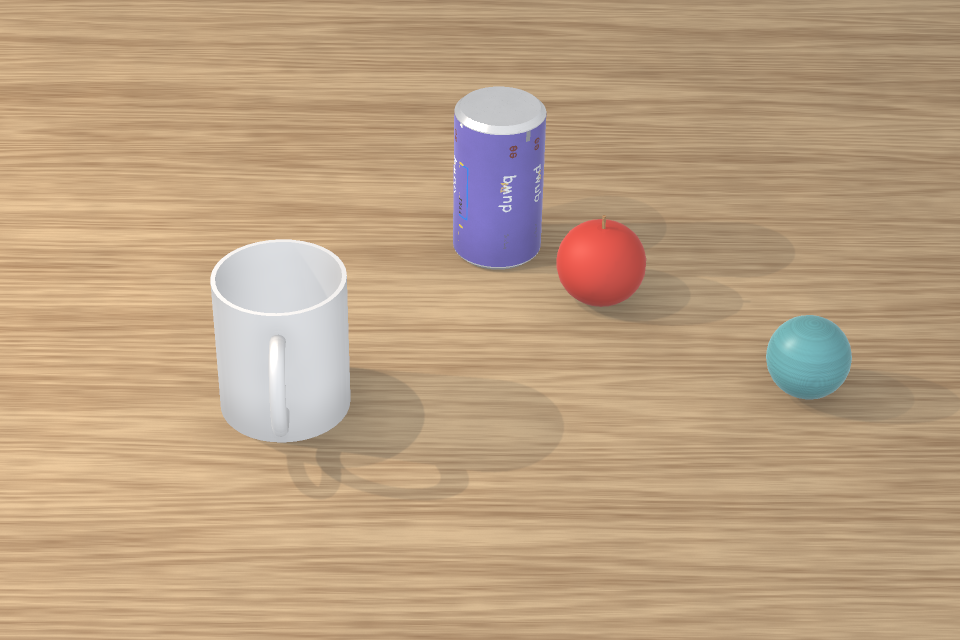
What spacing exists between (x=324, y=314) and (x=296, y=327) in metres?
0.020

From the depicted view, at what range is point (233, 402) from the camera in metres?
1.200

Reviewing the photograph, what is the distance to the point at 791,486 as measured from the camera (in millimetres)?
1176

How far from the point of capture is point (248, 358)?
1.168m

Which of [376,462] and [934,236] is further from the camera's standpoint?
[934,236]

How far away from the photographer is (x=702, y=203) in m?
1.451

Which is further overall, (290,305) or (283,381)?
(290,305)

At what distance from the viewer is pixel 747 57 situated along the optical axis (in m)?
1.653

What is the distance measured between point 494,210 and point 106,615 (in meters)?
0.429

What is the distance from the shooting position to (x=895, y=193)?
1.468 metres

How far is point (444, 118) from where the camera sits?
1554 millimetres

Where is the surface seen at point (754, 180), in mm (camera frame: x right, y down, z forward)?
(220, -112, 1481)

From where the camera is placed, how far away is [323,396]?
3.920ft

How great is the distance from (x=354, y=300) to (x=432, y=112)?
0.927ft

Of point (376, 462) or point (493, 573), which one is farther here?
point (376, 462)

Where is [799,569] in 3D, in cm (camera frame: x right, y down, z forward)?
(19.3, 15.1, 111.4)

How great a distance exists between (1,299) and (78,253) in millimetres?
75
